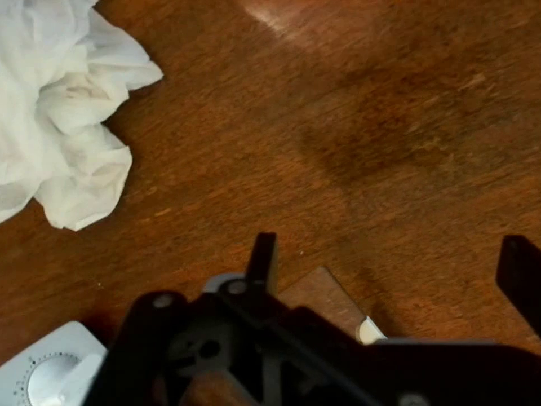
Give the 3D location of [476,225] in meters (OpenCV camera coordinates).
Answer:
(0.128, 0.014, 0.247)

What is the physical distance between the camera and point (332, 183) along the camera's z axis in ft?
0.849

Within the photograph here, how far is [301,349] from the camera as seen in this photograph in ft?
0.275

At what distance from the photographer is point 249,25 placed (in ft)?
0.794

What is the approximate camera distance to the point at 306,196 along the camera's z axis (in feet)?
0.868

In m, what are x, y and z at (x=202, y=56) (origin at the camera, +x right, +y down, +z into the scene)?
(-0.040, -0.088, 0.253)

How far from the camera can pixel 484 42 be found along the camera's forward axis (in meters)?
0.218

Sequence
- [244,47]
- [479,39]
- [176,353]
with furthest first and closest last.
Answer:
[244,47]
[479,39]
[176,353]

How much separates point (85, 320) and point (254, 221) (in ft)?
0.522

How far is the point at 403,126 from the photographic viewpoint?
0.240 m

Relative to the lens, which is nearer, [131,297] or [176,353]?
[176,353]

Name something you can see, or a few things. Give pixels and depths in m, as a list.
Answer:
- crumpled white tissue (57, 113): 0.258 m

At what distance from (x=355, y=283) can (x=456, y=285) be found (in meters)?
0.065

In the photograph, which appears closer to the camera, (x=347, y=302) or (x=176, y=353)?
(x=176, y=353)

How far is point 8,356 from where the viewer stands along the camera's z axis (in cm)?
35.7

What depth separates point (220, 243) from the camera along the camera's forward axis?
0.286 metres

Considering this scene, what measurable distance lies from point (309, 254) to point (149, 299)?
0.175 meters

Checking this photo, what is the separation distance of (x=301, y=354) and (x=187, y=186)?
211 mm
